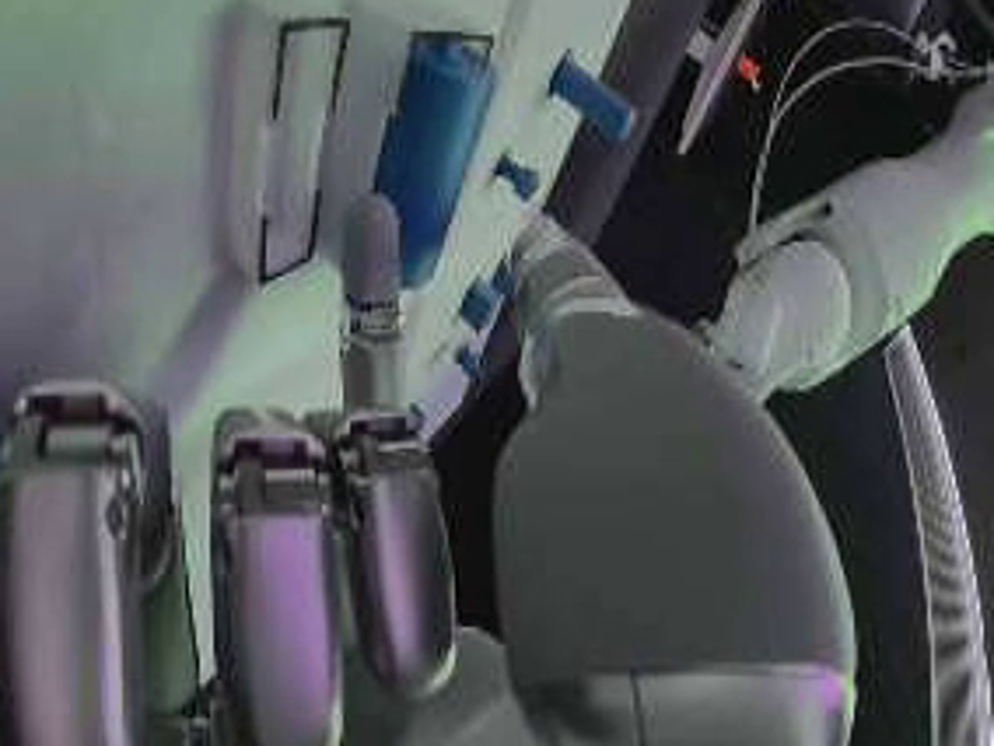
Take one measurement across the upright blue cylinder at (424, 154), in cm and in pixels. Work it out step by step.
Real size ≈ 2.4 cm
Endpoints: (381, 142), (468, 167)
Size in the image = √((468 − 381)² + (167 − 142)²) = 91 px
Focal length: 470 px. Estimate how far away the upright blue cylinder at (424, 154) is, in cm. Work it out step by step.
Depth = focal length × real size ÷ size in the image = 470 × 2.4 ÷ 91 = 12.4 cm
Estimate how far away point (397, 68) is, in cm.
10.8
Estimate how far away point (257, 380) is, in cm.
15.9
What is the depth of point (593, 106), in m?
0.20
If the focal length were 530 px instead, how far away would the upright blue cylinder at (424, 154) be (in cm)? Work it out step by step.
Depth = focal length × real size ÷ size in the image = 530 × 2.4 ÷ 91 = 14.0 cm
